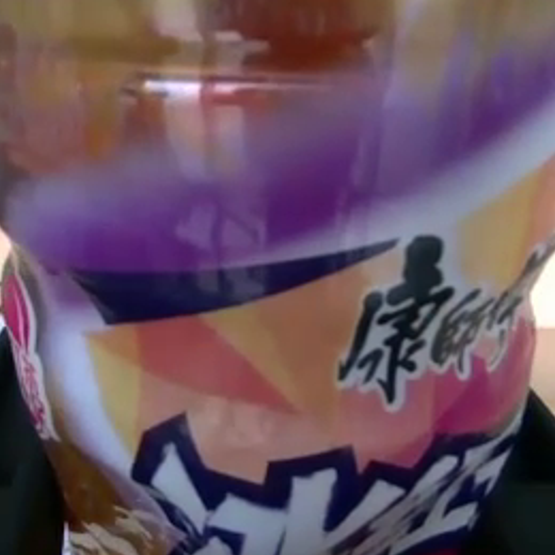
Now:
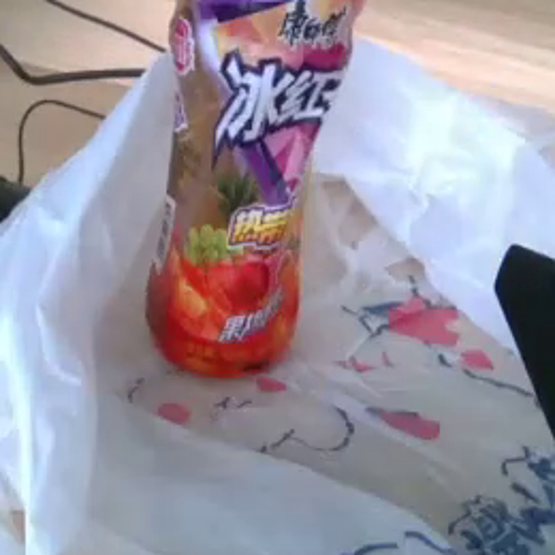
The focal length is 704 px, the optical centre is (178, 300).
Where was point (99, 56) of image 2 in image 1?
out of view
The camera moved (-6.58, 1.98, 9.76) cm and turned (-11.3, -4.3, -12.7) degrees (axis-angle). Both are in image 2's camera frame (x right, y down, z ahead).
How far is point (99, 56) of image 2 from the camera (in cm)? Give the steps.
In image 1: out of view, so can't triangulate
Depth by eye ≈ 60.4 cm
